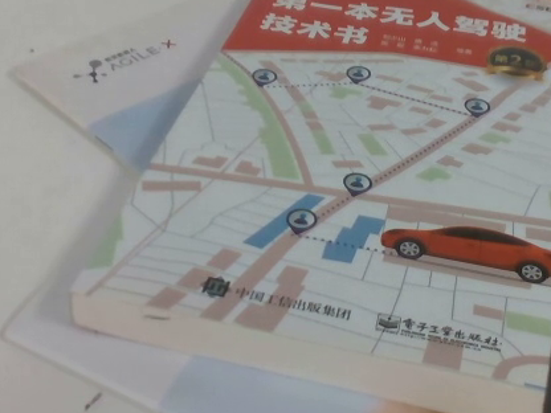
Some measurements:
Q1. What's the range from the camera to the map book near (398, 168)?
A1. About 31.6 cm from the camera.

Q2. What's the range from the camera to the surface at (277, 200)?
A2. About 30.4 cm from the camera.

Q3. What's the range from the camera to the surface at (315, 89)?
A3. About 36.3 cm from the camera.

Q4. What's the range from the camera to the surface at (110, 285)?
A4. About 27.2 cm from the camera.

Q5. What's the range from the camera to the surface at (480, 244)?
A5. About 27.8 cm from the camera.

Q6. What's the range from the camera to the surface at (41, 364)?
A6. About 27.2 cm from the camera.

